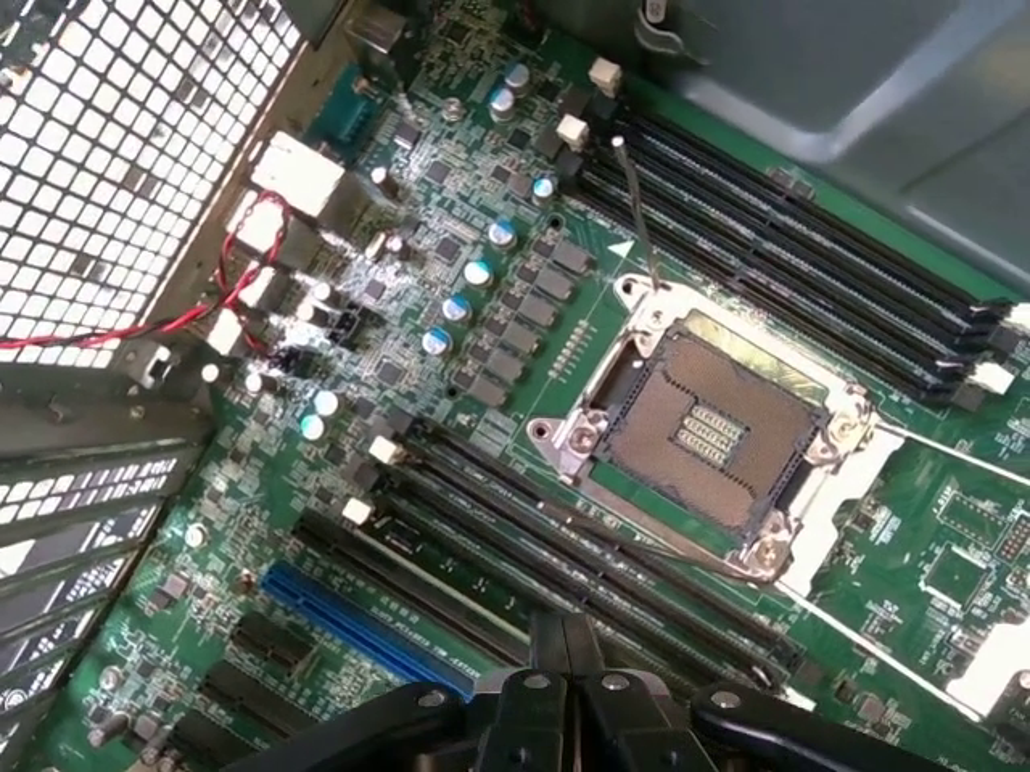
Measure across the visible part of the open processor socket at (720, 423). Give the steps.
Physical span ≈ 7.8 cm
Endpoints: (652, 534), (776, 334)
Span in pixels = sqrt((776 - 652)^2 + (534 - 334)^2) = 235 px
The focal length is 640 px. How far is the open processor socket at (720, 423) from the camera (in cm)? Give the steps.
Distance = focal length * physical span / span in pixels = 640 * 7.8 / 235 = 21.2 cm
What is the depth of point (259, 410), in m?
0.219
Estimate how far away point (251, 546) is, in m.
0.218
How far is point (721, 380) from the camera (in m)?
0.208
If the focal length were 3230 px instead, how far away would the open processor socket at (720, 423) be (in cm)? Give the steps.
Distance = focal length * physical span / span in pixels = 3230 * 7.8 / 235 = 107.2 cm
